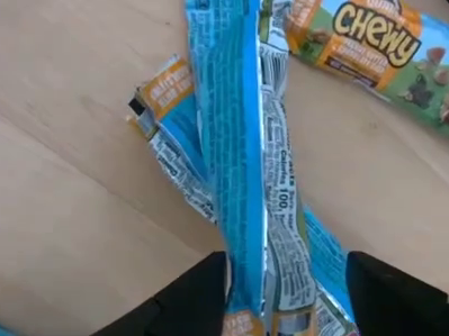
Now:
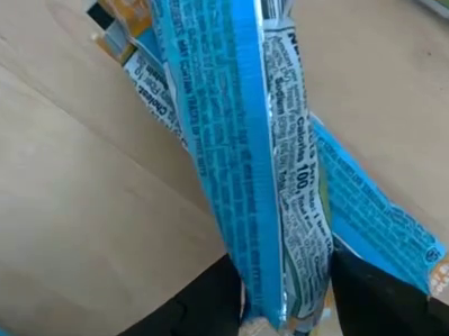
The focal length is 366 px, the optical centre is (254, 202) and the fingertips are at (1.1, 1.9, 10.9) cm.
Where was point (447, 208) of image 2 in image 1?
[394, 247]
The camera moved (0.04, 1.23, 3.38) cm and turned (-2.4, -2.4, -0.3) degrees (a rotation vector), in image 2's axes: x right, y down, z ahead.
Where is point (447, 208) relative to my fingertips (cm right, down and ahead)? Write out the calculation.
In image 1: (394, 247)
Lens distortion: small
Without the rotation = (394, 247) rotated by (2.4, 2.4, 0.3) degrees = (411, 233)
Parallax in x = 411 − 447 = -36 px
Pixels from centre = 411 − 254 = 157 px
Depth = (focal length × move right − pixels from centre × move ahead) ÷ parallax = (366 × 0.04 − 157 × 3.38) ÷ (-36) = (14.64 − 530.66) ÷ (-36) = -516.02 ÷ (-36) = 14.3 cm
Right of the camera = (x − centre x) × depth ÷ focal length = (447 − 254) × 14.3 ÷ 366 = 7.5 cm
Down from the camera = (y − centre y) × depth ÷ focal length = (208 − 202) × 14.3 ÷ 366 = 0.2 cm
Offset = (right, down, depth) − fingertips = (7.5, 0.2, 14.3) − (1.1, 1.9, 10.9) = (6.4, -1.7, 3.4) cm
Between the fingers? no
